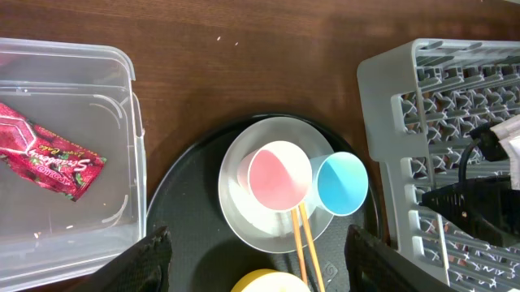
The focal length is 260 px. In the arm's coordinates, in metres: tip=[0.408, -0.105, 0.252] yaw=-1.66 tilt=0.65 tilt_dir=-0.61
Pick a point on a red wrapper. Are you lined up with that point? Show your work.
Red wrapper: pixel (51, 161)
Spot straight below the gripper: (186, 191)
Error right in the image ≈ -0.140 m
Error up in the image ≈ 0.034 m
Image right, in the arm's axes = (cos(yaw), sin(yaw)) = (cos(-1.66), sin(-1.66)) = (-0.089, -0.996)
Image up, in the arm's axes = (-sin(yaw), cos(yaw)) = (0.996, -0.089)
Move = error right × image right + error up × image up = -0.140 × (-0.089, -0.996) + 0.034 × (0.996, -0.089) = (0.046, 0.136) m
New position = tip + move = (0.408, -0.105) + (0.046, 0.136) = (0.454, 0.031) m
Distance to move = √(0.046² + 0.136²) = 0.144 m
Lined up (within 0.02 m)? 0.144 ≥ 0.02, so no
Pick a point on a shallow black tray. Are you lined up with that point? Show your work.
Shallow black tray: pixel (214, 259)
Spot straight below the gripper: (186, 191)
Error right in the image ≈ 0.038 m
Error up in the image ≈ -0.090 m
Image right, in the arm's axes = (cos(yaw), sin(yaw)) = (cos(-1.66), sin(-1.66)) = (-0.089, -0.996)
Image up, in the arm's axes = (-sin(yaw), cos(yaw)) = (0.996, -0.089)
Move = error right × image right + error up × image up = 0.038 × (-0.089, -0.996) + (-0.090) × (0.996, -0.089) = (-0.093, -0.030) m
New position = tip + move = (0.408, -0.105) + (-0.093, -0.030) = (0.315, -0.135) m
Distance to move = √((-0.093)² + (-0.030)²) = 0.098 m
Lined up (within 0.02 m)? 0.098 ≥ 0.02, so no
